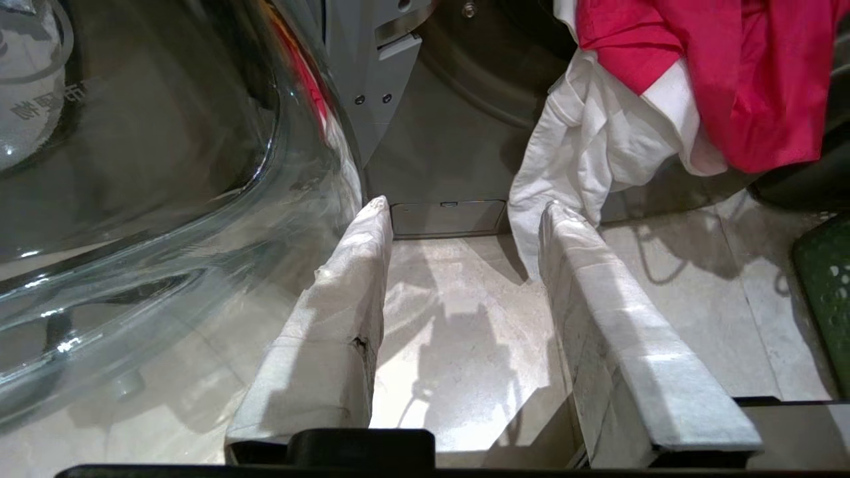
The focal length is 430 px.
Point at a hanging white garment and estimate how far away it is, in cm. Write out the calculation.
Pixel: (585, 146)
Endpoints: (510, 190), (690, 87)
Apparent span = sqrt((690 - 510)**2 + (190 - 87)**2) = 207 px
Physical span ~ 16.0 cm
Distance = focal length * physical span / apparent span = 430 * 16.0 / 207 = 33.2 cm
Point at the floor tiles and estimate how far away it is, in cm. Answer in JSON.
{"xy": [458, 331], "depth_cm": 69.4}
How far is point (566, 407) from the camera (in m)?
0.66
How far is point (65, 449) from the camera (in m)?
0.62
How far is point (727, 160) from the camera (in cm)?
32.9
